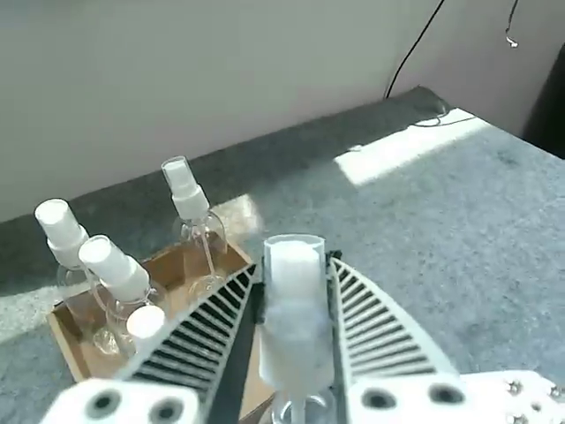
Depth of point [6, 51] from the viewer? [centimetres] ~34.0 centimetres
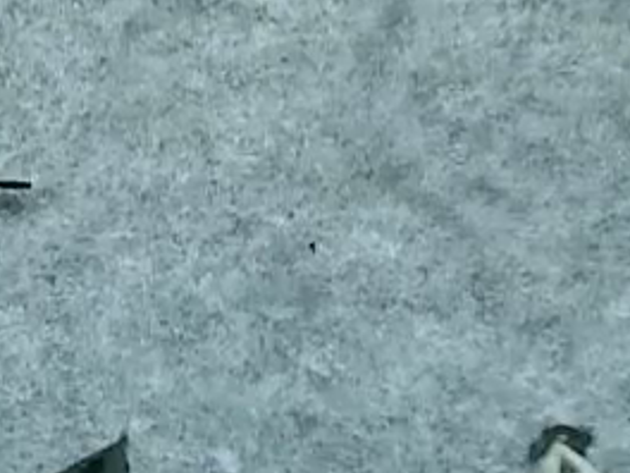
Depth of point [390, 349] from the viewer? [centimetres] ~17.5 centimetres
